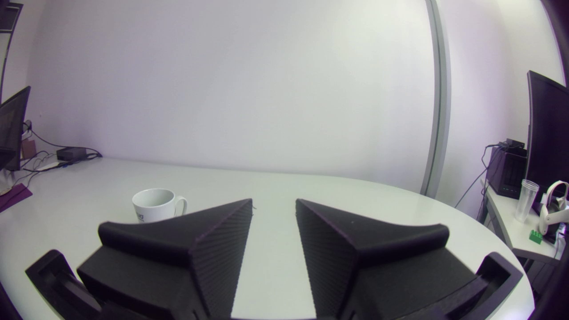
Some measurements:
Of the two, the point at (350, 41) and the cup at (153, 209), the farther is the point at (350, 41).
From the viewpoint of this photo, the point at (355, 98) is 74.5 centimetres away.
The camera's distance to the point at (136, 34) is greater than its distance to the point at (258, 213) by 23.1 centimetres.
